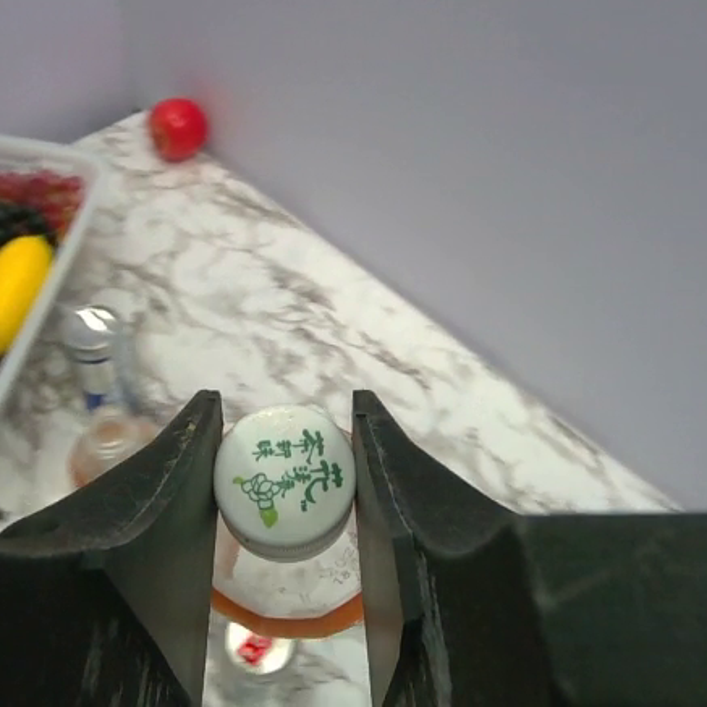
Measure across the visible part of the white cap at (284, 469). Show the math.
Physical span: about 3.1 cm
Edge pixels: (284, 406), (284, 560)
Apparent span = 560 - 406 = 154 px
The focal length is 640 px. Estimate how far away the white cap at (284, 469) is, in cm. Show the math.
Depth = focal length * physical span / apparent span = 640 * 3.1 / 154 = 12.9 cm
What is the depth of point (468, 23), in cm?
51.6
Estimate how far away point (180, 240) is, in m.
0.781
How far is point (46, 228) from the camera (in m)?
0.661
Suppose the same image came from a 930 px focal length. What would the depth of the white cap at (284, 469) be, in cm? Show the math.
Depth = focal length * physical span / apparent span = 930 * 3.1 / 154 = 18.7 cm
